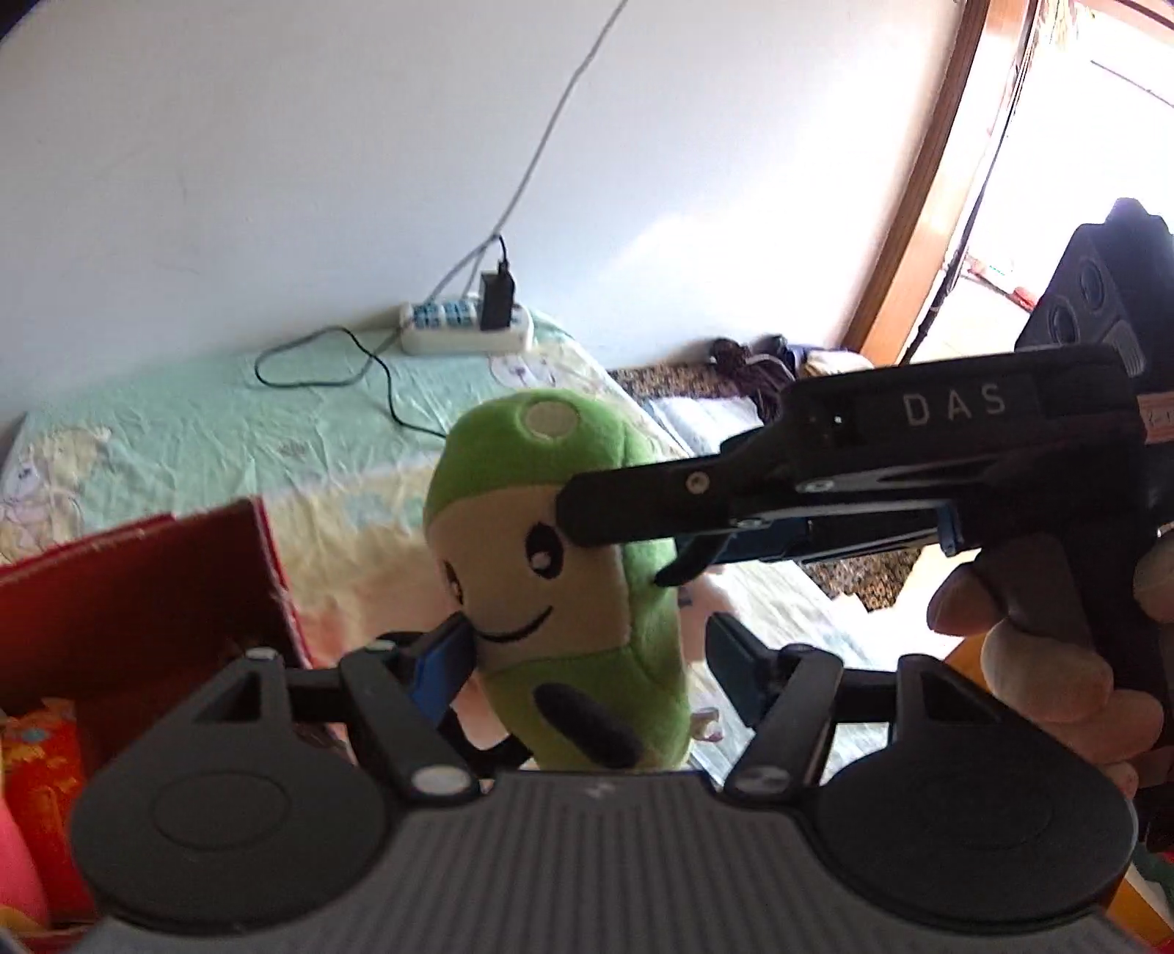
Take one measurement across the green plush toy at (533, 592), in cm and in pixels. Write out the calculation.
Actual size ≈ 5.5 cm
Endpoints: (462, 608), (664, 565)
Size in pixels = √((664 - 462)² + (608 - 565)²) = 207 px
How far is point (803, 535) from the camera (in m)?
0.168
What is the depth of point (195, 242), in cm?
44.2
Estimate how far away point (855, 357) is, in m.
1.239
